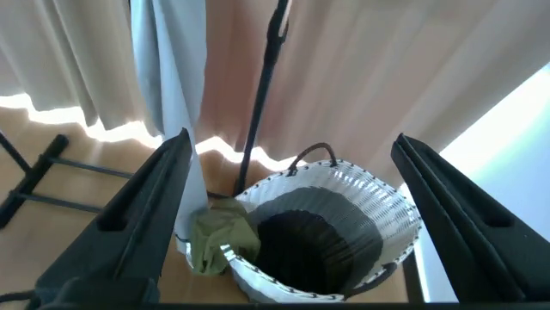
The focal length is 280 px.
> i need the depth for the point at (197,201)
approximately 60.9 centimetres
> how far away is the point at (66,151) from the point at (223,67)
approximately 67.5 centimetres
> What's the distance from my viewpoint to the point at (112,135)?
approximately 110.1 centimetres
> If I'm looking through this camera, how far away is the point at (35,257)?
approximately 84.0 centimetres
